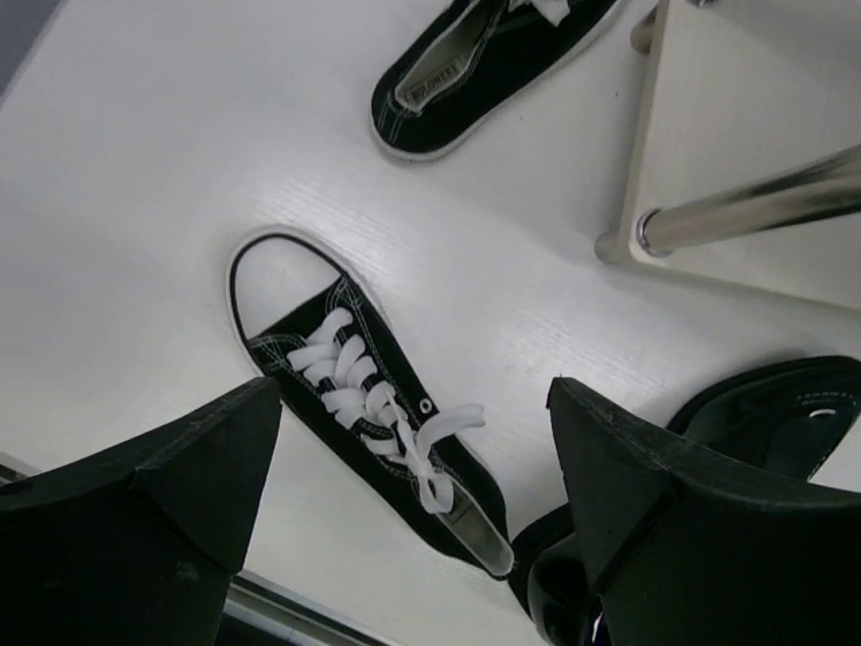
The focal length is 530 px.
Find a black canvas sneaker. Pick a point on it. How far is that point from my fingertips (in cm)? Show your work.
Where the fingertips would meet: at (413, 388), depth ≈ 14.9 cm
Black canvas sneaker: at (312, 326), depth ≈ 30.9 cm
Ahead = object depth - fingertip depth = 30.9 - 14.9 = 16.0 cm
Right of the fingertips ≈ -6.6 cm
Down from the fingertips ≈ -1.9 cm
Distance = √(ahead² + right² + down²) = √(16.0² + (-6.6)² + (-1.9)²) = 17.4 cm
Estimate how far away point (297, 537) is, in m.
0.358
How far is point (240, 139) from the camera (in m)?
0.348
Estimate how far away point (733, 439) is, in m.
0.343
